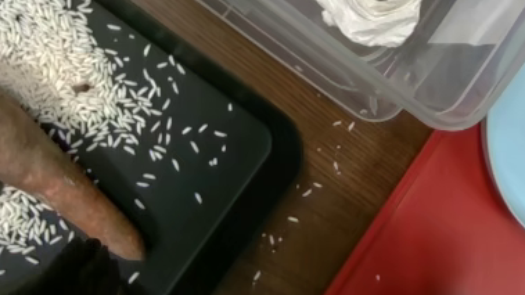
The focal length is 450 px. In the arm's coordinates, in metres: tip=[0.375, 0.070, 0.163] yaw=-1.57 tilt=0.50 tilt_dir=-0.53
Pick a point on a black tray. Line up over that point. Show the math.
Black tray: at (220, 172)
Going straight down, the gripper lands at: (248, 153)
Error right in the picture ≈ -0.016 m
Error up in the picture ≈ -0.011 m
Picture right, in the arm's axes = (cos(yaw), sin(yaw)) = (cos(-1.57), sin(-1.57)) = (0.001, -1.000)
Picture up, in the arm's axes = (-sin(yaw), cos(yaw)) = (1.000, 0.001)
Move = error right × picture right + error up × picture up = -0.016 × (0.001, -1.000) + (-0.011) × (1.000, 0.001) = (-0.011, 0.016) m
Goal = tip + move = (0.375, 0.070) + (-0.011, 0.016) = (0.364, 0.086) m
Distance to move = √((-0.011)² + 0.016²) = 0.019 m
Lined up before the move (within 0.02 m)? 0.019 < 0.02, so yes
